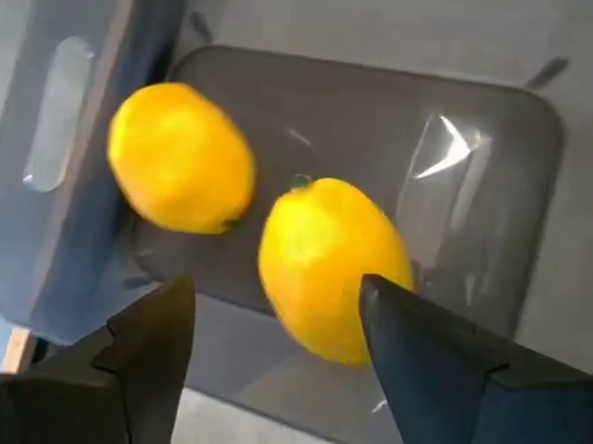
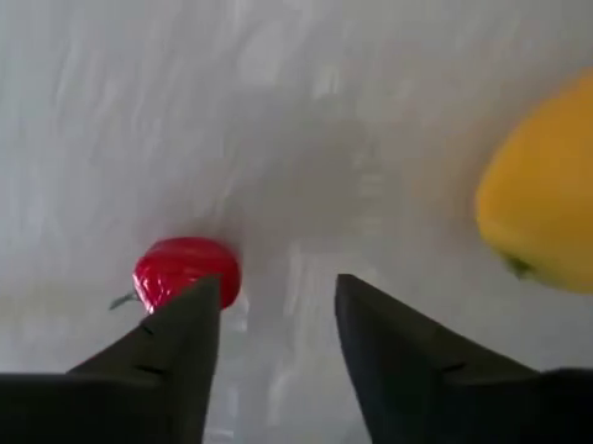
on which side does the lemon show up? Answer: right
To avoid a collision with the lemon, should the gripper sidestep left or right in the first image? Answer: right
